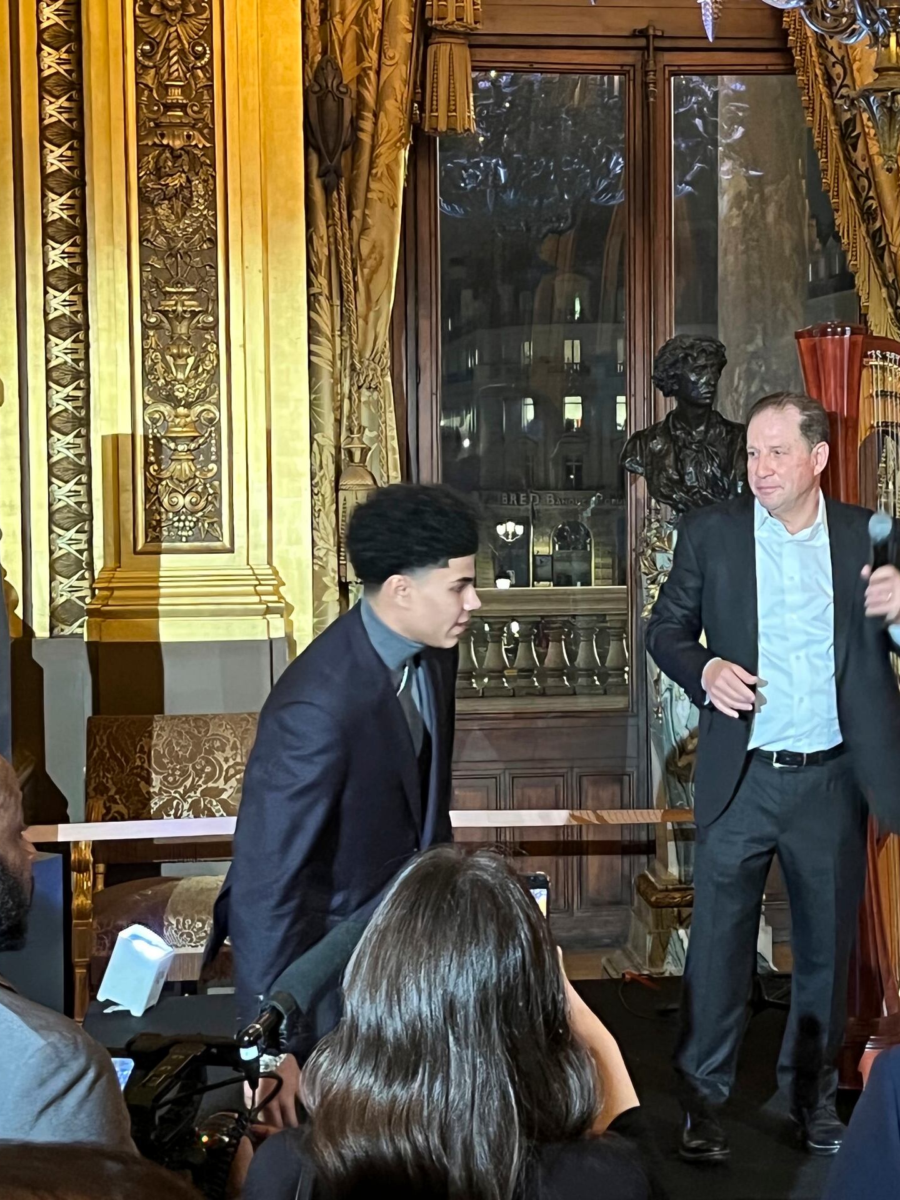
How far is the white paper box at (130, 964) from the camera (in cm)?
263.9
